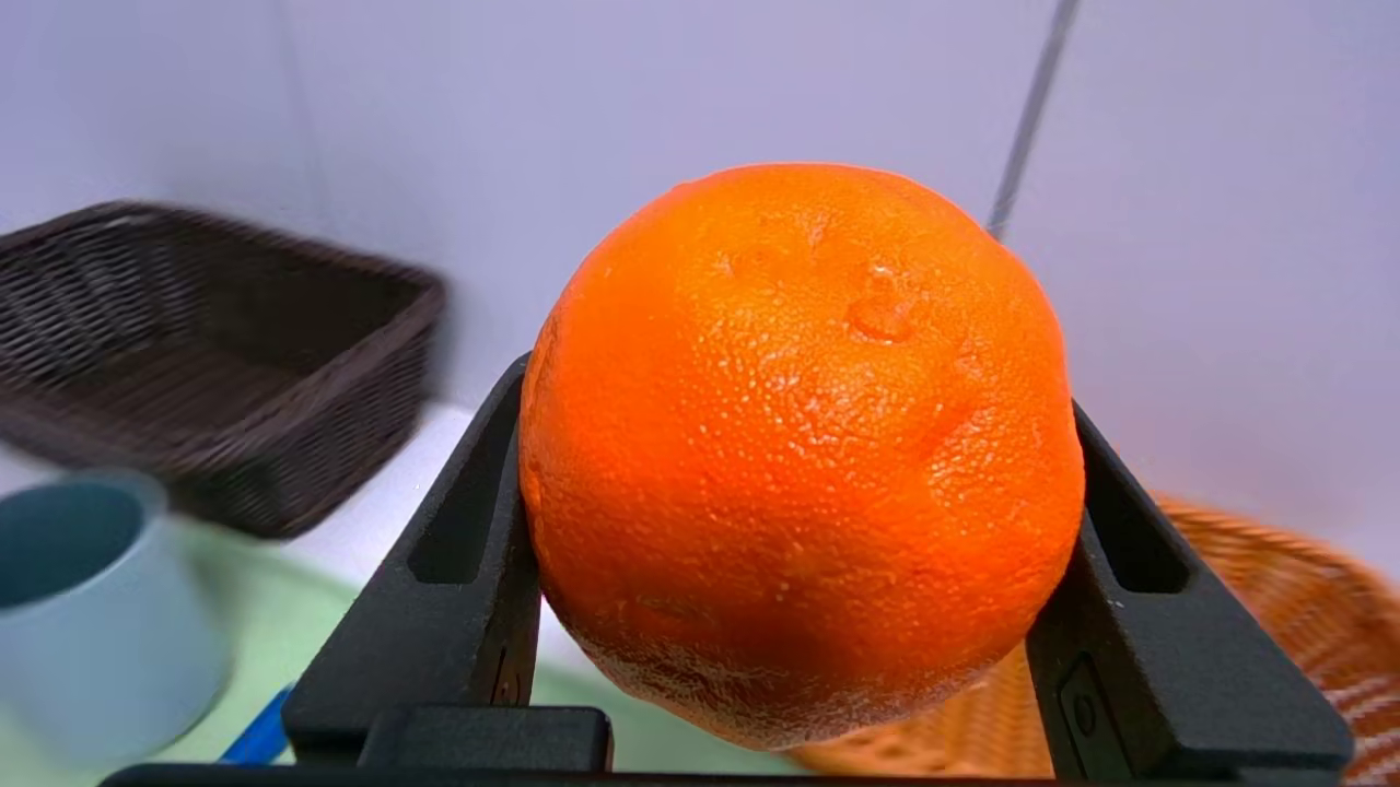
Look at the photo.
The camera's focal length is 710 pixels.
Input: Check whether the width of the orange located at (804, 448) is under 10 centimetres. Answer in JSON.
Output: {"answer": true}
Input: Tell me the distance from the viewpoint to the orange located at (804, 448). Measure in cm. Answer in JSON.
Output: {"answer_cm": 6.9}
